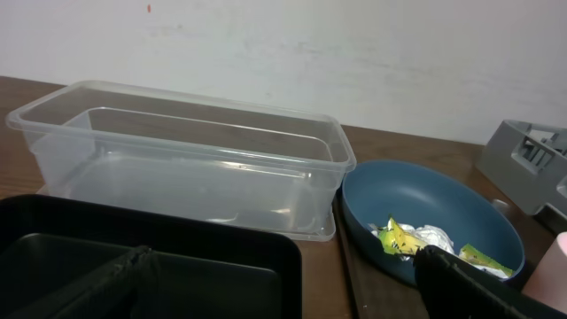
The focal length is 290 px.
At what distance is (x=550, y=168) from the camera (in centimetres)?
43.4

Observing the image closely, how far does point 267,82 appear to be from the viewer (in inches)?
22.86

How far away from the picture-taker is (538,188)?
0.446 metres

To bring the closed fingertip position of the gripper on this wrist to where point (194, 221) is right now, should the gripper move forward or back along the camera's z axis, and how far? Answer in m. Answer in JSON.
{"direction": "forward", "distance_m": 0.170}

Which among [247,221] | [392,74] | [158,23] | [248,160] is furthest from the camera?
[392,74]

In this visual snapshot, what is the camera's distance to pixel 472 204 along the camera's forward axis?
14.62 inches

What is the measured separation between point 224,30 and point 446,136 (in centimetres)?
53.6

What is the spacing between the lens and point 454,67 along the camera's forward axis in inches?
22.92

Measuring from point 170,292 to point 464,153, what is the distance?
0.620 m

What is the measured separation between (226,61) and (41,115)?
341 mm

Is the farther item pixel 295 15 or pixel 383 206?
pixel 295 15

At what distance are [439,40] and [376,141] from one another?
22.7 centimetres

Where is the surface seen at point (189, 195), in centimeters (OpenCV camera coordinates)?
(-9.9, 3.6, 29.5)

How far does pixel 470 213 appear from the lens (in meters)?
0.369

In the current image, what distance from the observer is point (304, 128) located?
1.267ft

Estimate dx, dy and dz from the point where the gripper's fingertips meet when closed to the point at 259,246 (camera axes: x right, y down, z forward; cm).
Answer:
(-2.4, 4.8, 17.8)

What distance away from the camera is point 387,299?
0.277 meters

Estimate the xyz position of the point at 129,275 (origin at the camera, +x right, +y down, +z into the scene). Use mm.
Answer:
(-43, 32, 80)

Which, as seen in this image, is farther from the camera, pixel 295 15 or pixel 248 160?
pixel 295 15

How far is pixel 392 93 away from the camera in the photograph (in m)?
0.605

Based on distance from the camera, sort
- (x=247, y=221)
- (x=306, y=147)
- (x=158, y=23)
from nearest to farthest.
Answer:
(x=247, y=221), (x=306, y=147), (x=158, y=23)

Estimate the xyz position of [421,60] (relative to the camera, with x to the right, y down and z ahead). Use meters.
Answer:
(0.271, -0.199, 0.572)

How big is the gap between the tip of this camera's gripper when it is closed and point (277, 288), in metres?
0.193

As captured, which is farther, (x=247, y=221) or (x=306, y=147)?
(x=306, y=147)

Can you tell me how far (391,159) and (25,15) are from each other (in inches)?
27.44

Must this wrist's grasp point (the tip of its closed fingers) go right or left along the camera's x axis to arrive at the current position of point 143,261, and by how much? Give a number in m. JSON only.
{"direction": "left", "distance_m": 0.043}

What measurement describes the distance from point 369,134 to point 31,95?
64.2cm
